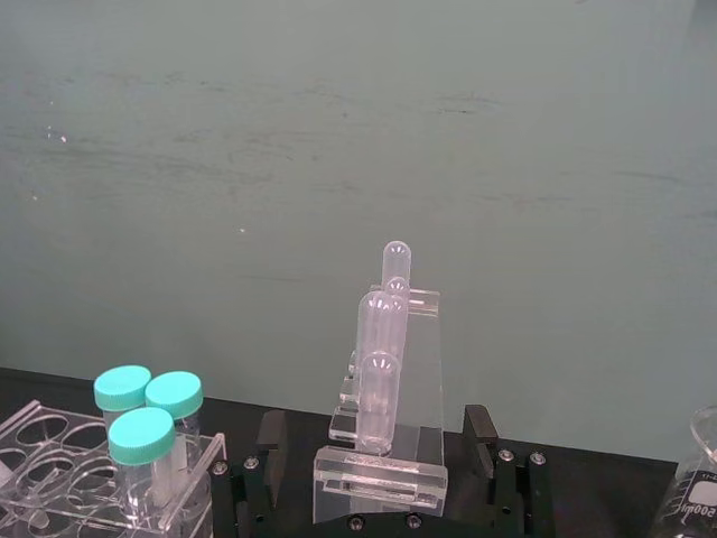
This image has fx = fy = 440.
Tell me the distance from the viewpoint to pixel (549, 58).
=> 59.6 centimetres
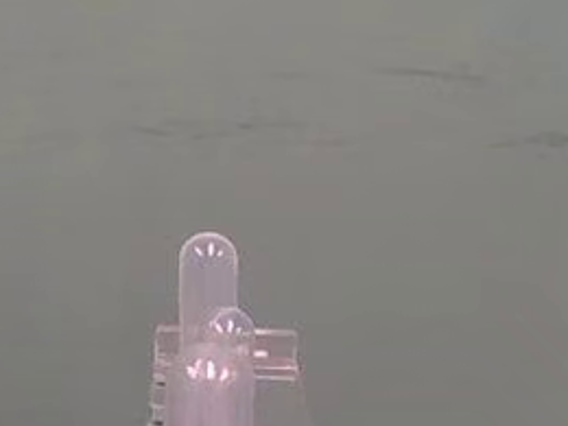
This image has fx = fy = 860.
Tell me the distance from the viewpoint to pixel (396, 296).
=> 75.7 centimetres
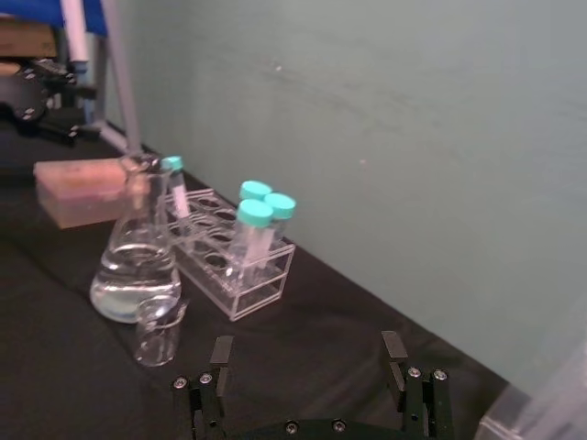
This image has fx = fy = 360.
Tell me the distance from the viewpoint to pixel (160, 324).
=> 28.9 centimetres
